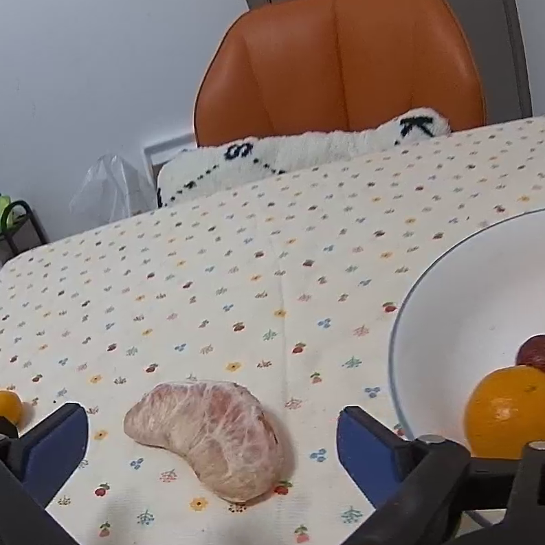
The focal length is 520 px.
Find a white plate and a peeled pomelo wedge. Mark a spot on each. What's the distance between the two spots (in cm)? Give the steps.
White plate: pixel (430, 318), depth ~ 21.1 cm
Peeled pomelo wedge: pixel (214, 438), depth ~ 21.9 cm
Gap across the image ~ 10.8 cm
Depth gap = 21.9 - 21.1 = 0.8 cm
Total distance = sqrt(gap across the image**2 + depth gap**2) = sqrt(10.8**2 + 0.8**2) = 10.8 cm
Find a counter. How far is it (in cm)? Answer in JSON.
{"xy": [264, 275], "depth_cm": 34.9}
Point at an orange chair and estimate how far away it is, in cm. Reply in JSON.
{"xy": [340, 56], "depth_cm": 74.1}
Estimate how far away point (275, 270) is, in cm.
35.1
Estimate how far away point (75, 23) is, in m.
1.54
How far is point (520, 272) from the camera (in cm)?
22.4
